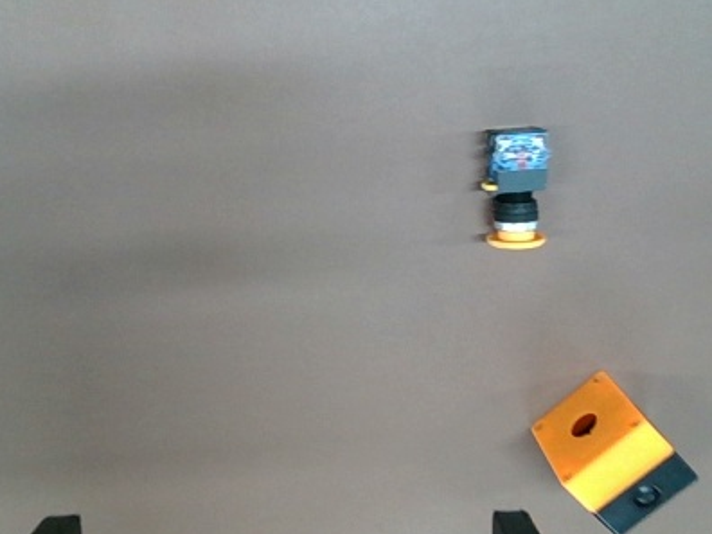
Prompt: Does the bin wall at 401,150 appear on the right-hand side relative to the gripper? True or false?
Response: I don't see the bin wall anywhere in the frame.

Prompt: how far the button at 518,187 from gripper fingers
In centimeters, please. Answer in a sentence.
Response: Measured from the fingertips, the button at 518,187 is 33.4 cm away.

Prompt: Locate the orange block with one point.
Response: 601,441

